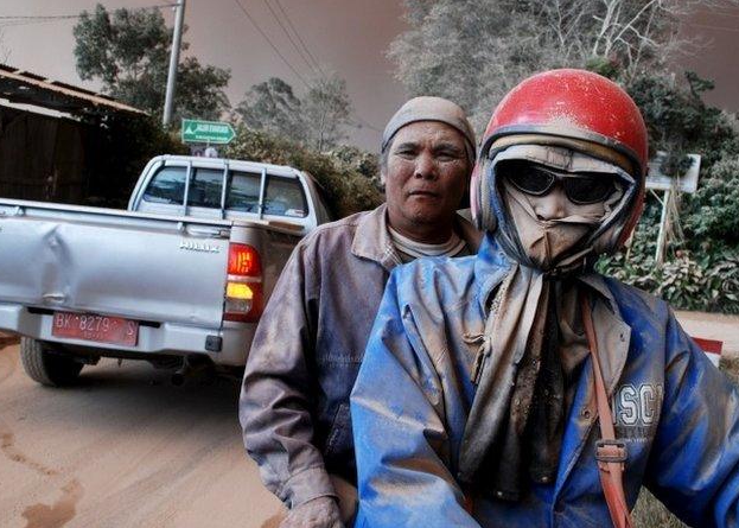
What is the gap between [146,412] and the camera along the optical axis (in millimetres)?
5101

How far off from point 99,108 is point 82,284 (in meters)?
10.6

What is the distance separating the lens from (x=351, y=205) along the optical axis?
2144 cm

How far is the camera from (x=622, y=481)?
3.99 feet

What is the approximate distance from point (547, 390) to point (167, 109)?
1570 cm

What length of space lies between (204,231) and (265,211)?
2780 millimetres

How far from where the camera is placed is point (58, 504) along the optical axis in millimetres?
3462

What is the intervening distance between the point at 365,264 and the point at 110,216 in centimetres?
281

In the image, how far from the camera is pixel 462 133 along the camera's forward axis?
2.16 metres

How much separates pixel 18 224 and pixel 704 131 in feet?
40.3

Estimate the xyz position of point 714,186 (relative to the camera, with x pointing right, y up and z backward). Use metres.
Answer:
(6.37, 1.42, -12.02)

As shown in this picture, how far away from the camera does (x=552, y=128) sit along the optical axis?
1.22 m

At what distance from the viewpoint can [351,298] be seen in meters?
1.98

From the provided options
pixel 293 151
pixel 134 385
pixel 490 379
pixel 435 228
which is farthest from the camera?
pixel 293 151

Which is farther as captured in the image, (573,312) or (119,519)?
(119,519)

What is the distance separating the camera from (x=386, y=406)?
1190 mm

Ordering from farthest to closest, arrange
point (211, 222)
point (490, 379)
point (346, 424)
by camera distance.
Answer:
point (211, 222)
point (346, 424)
point (490, 379)

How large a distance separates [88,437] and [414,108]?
3.49 m

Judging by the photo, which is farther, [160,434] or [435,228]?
[160,434]

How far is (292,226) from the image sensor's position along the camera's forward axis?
19.1 feet

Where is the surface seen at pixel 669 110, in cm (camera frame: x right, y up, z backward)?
(560, 285, -1219)

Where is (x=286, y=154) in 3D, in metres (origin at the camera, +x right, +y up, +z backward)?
(-2.62, 3.44, -20.82)

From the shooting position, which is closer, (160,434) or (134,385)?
(160,434)
